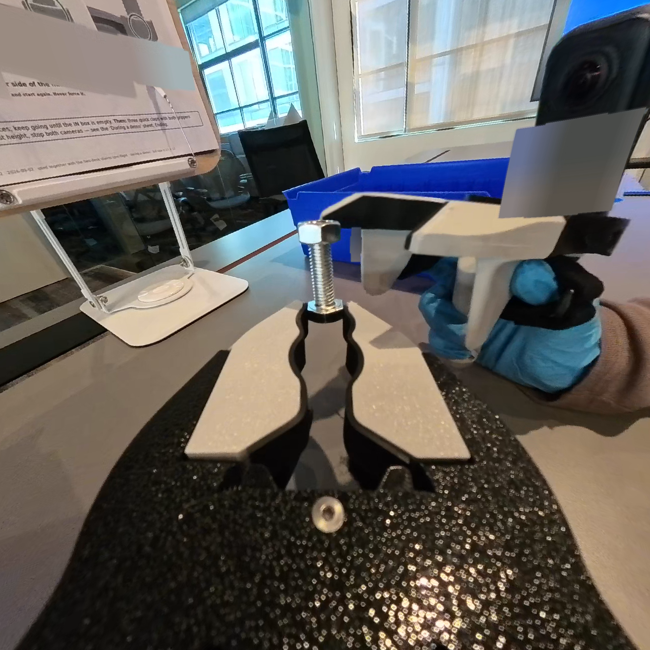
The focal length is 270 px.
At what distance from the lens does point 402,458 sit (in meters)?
0.064

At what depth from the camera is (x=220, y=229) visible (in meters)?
3.468

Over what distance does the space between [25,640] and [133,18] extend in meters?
0.498

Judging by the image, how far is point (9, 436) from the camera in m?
0.222

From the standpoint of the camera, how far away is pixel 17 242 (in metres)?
2.628

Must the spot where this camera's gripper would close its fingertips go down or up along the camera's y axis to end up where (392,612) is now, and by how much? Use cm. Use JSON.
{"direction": "down", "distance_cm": 5.0}

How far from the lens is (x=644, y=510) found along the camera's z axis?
13.2cm

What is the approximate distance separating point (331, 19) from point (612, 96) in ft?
15.965

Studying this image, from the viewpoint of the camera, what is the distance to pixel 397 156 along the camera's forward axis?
3.841 m

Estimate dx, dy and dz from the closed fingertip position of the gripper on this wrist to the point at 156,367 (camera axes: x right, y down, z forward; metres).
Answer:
(-0.168, 0.052, 0.128)

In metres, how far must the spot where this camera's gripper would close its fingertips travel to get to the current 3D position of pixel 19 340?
0.449

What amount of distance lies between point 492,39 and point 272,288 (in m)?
4.228

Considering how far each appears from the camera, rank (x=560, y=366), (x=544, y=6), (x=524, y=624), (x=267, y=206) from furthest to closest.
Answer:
(x=544, y=6)
(x=267, y=206)
(x=560, y=366)
(x=524, y=624)

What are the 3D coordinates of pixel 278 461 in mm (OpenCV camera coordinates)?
(-12, 35, 71)

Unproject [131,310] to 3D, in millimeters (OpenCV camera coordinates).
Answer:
(-264, -20, 373)

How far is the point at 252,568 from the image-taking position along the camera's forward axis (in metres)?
0.043

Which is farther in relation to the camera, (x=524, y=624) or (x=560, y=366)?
(x=560, y=366)

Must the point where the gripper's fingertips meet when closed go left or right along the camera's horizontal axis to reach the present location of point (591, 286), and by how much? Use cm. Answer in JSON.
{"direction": "right", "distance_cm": 12.3}

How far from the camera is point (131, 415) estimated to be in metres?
0.223

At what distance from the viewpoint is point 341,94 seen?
378.0cm

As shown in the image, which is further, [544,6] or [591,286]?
[544,6]

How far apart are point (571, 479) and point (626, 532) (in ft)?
0.082

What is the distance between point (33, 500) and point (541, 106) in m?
0.389

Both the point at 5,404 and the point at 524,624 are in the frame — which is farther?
the point at 5,404

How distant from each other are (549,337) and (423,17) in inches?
179.58

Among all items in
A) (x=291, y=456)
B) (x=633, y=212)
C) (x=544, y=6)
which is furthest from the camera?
(x=544, y=6)

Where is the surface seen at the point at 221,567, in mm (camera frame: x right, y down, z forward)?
(-16, 39, 43)
